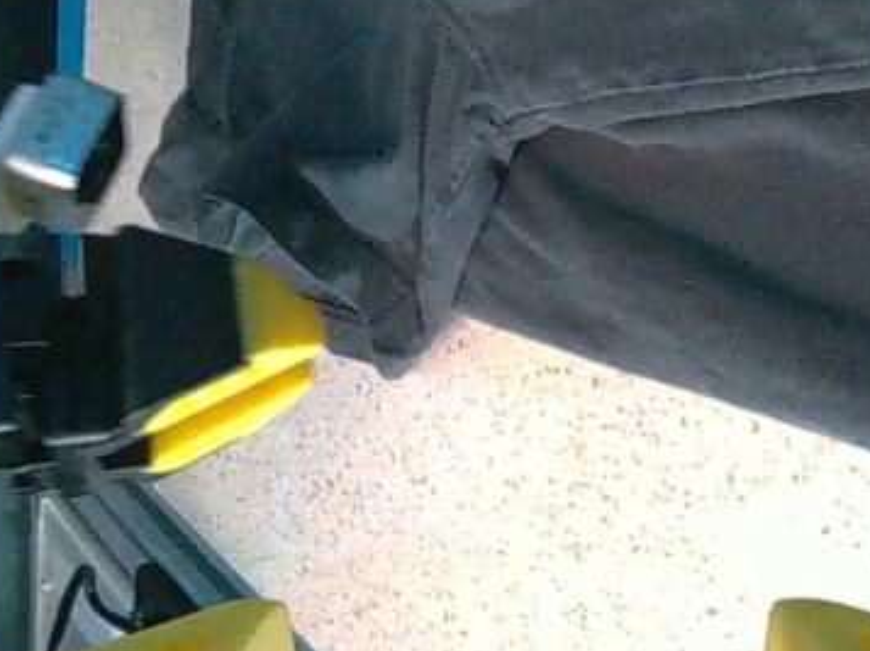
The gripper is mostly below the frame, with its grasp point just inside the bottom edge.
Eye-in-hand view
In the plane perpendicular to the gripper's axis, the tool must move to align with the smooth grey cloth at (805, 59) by 0.071m to the right and 0.018m up.
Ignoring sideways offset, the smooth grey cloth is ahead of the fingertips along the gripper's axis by 0.172m.
